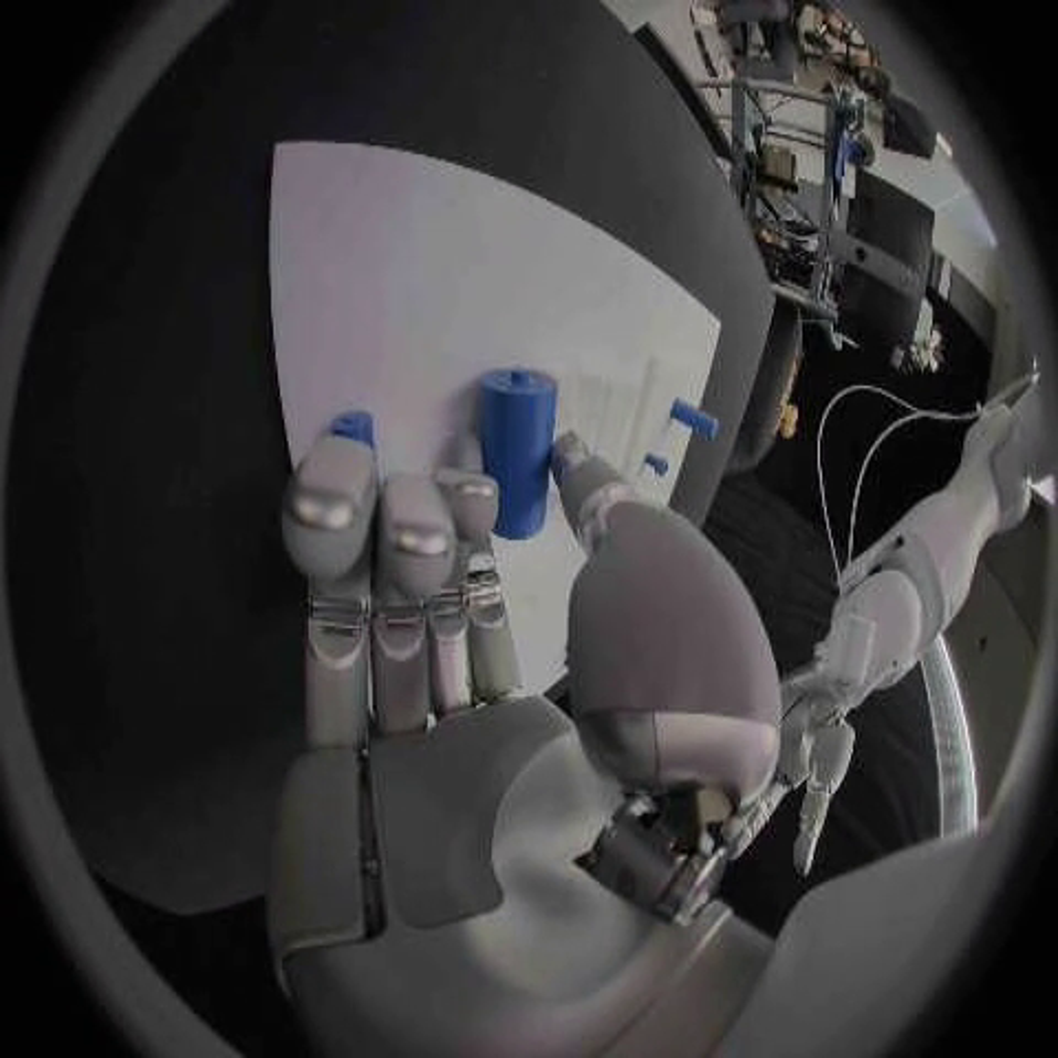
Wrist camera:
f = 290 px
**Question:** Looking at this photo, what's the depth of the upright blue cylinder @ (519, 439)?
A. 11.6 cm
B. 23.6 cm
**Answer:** A. 11.6 cm

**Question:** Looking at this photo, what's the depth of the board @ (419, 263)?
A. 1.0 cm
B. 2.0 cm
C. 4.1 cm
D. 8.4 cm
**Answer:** D. 8.4 cm

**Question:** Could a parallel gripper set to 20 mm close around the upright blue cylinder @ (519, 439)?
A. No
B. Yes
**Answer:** A. No

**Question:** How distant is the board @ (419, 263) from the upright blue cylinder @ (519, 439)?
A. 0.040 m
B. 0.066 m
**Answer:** B. 0.066 m

